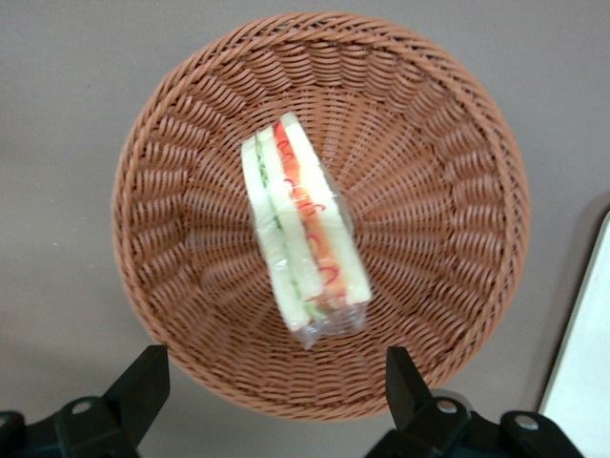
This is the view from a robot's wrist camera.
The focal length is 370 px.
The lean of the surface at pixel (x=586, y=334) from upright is 90 deg.
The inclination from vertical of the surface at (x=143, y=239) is 29 deg.
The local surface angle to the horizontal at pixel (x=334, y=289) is 25 deg.
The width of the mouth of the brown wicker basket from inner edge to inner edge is 27 cm.
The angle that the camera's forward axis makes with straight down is 11 deg.
